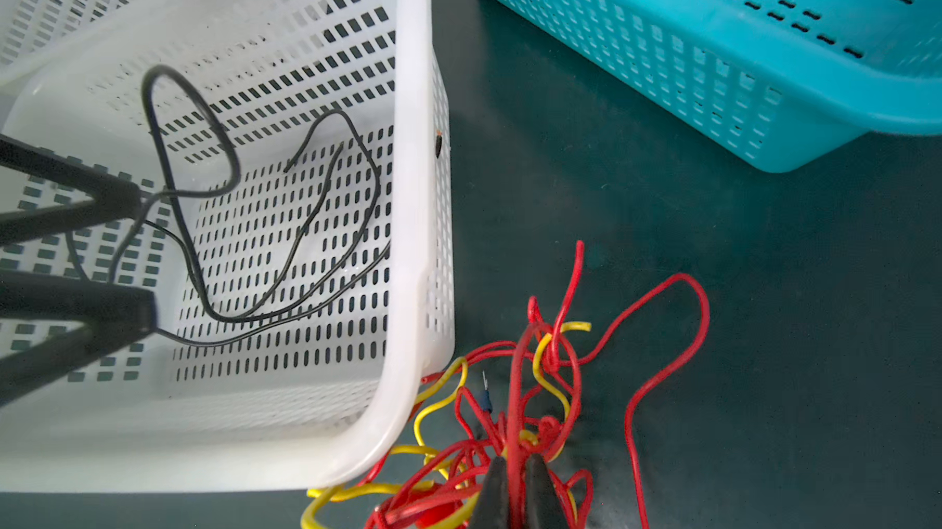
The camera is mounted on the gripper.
- Along the gripper's forward direction, how far do the fingertips have left to the blue basket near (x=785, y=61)? Reply in plain English.
- I'd say 6.5 cm.
- Would the jaws have to travel up or down in the wrist-cam image to be aimed directly at the blue basket? Reply in plain English.
- Shift up, then it points at the blue basket.
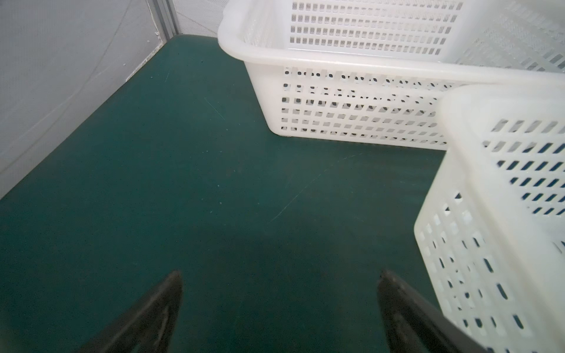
- Would the jaws have to travel up or down in the wrist-cam image to be aimed directly at the white basket near (x=489, y=228)? Reply in plain English.
- Shift up, then it points at the white basket near (x=489, y=228).
